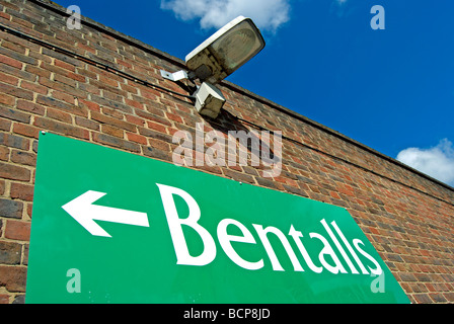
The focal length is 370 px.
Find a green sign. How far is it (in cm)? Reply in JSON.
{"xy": [187, 237], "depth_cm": 248.4}
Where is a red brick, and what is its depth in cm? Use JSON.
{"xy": [30, 106], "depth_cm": 256.0}
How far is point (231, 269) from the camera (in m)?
2.511
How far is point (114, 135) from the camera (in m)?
2.833
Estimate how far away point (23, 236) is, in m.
2.002
